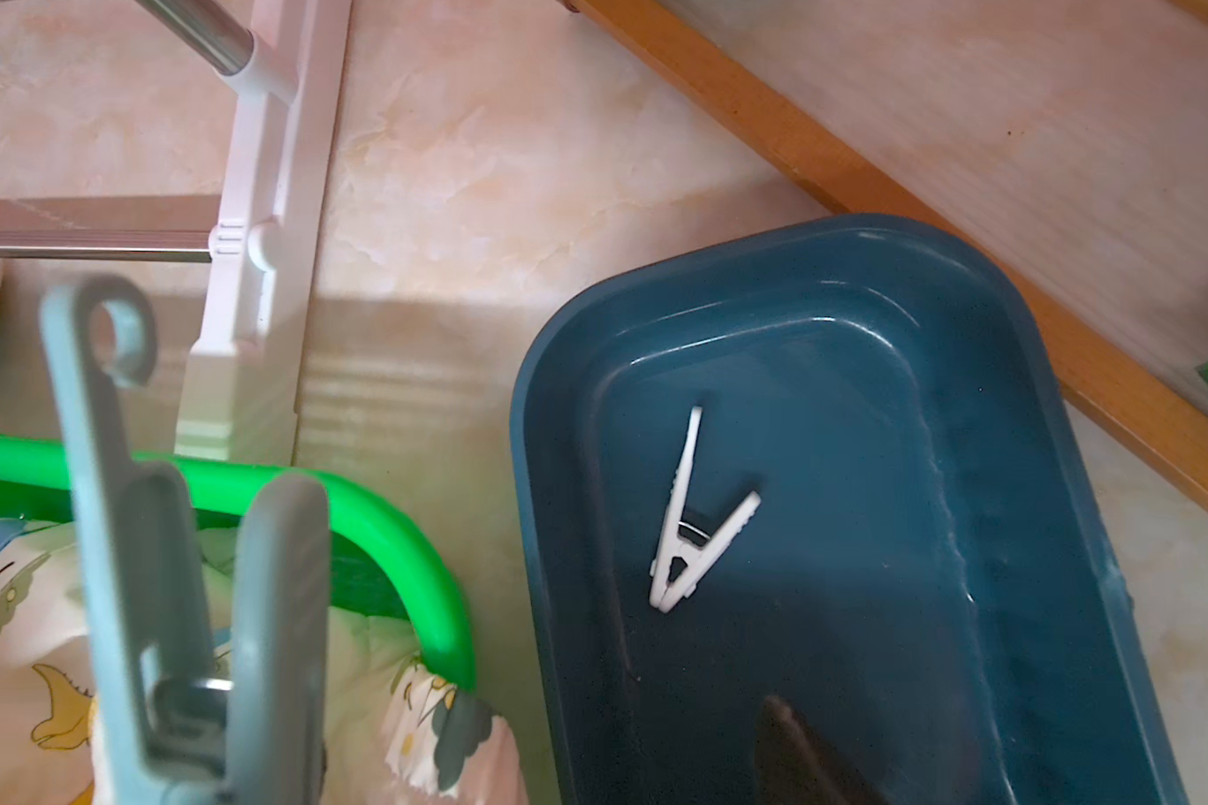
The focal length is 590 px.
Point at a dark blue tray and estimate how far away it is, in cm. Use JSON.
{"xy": [912, 594], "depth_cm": 22.8}
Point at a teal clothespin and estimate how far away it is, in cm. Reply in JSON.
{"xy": [246, 782], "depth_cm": 6.9}
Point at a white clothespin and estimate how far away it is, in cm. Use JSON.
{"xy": [695, 554], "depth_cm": 24.5}
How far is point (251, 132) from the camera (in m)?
0.287
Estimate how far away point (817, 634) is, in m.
0.235
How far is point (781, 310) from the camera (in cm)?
24.8
